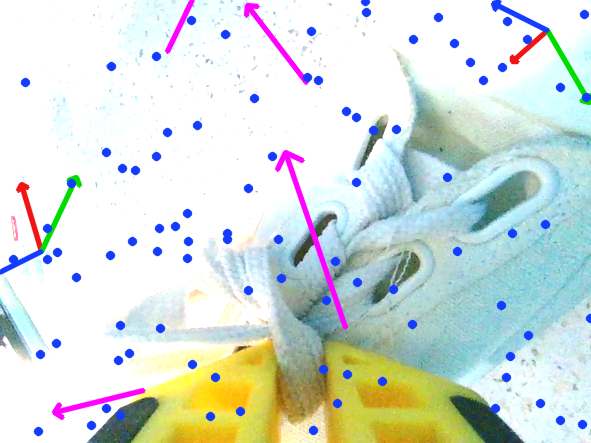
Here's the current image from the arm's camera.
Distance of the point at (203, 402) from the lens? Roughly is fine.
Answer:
3 inches from the camera.
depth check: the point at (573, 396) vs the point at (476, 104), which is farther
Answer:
The point at (573, 396), it's more distant.
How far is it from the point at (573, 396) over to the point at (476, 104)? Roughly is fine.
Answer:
4 inches or so.
